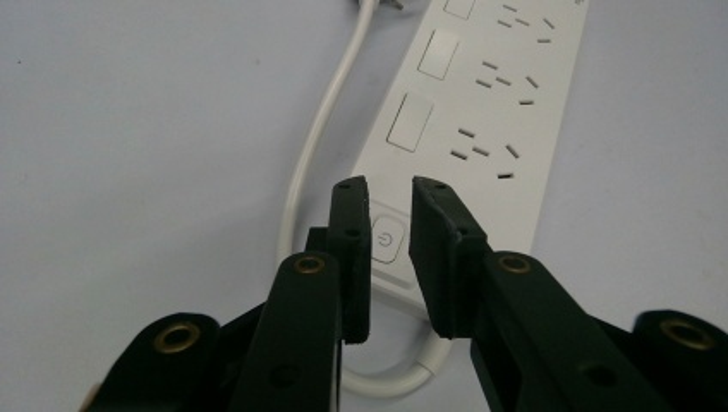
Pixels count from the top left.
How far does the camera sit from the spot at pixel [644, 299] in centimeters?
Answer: 18.3 cm
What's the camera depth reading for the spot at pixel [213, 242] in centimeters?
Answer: 16.9 cm
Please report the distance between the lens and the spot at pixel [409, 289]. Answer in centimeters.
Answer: 14.7 cm
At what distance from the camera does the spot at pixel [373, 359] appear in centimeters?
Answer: 16.0 cm
